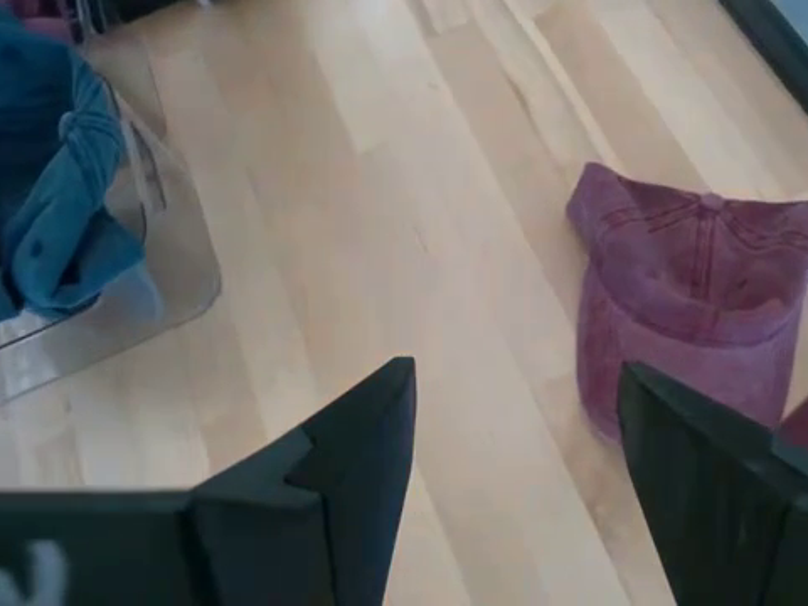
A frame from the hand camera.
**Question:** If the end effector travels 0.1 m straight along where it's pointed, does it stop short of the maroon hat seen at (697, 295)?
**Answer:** yep

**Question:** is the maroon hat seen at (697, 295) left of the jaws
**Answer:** nope

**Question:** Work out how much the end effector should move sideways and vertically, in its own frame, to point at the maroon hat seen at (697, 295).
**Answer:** right 0.140 m; down 0.066 m

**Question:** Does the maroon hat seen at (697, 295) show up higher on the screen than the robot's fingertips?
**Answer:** yep

